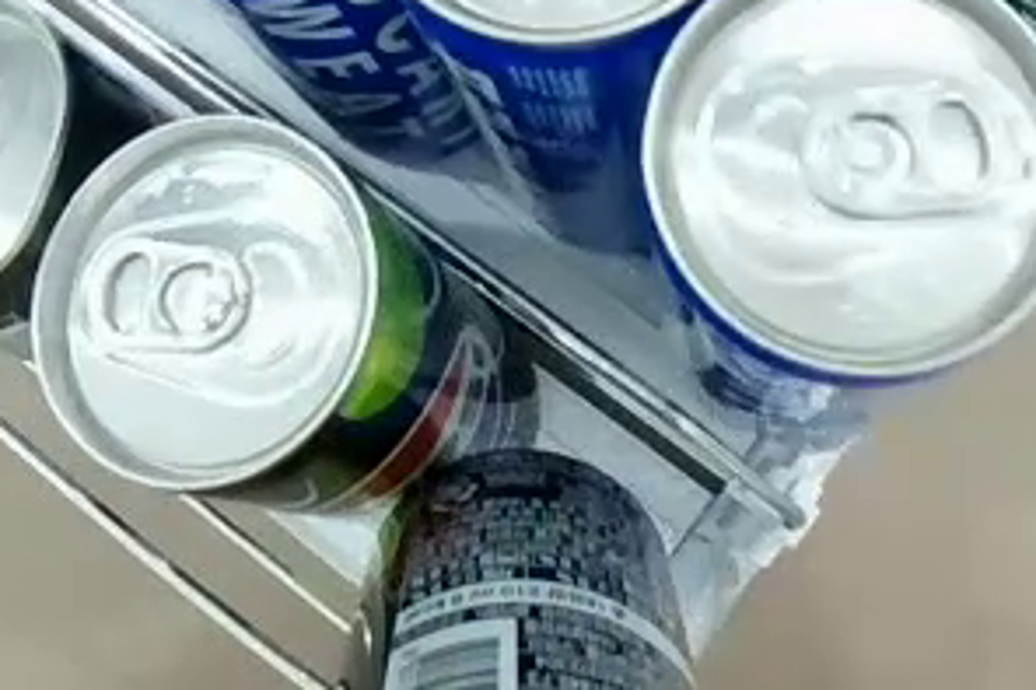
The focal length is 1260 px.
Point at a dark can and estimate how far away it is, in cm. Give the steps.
Pixel: (250, 334)
Edges: (149, 482), (391, 220)
Span in the image = √((391 - 149)² + (482 - 220)²) = 357 px
True span ≈ 4.6 cm
Distance = focal length · true span / span in the image = 1260 · 4.6 / 357 = 16.2 cm
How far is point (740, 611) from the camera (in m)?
0.278
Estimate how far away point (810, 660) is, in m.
0.276
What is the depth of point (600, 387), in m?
0.283
